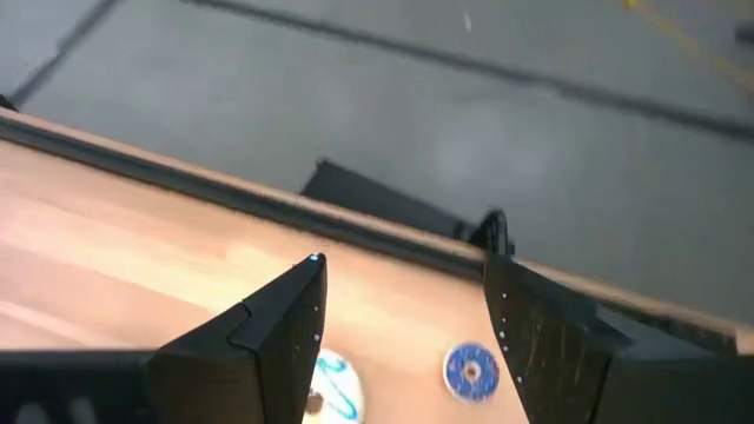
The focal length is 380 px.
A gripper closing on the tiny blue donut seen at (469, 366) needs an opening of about 5.0 cm.
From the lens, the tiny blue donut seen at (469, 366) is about 33.9 cm away.
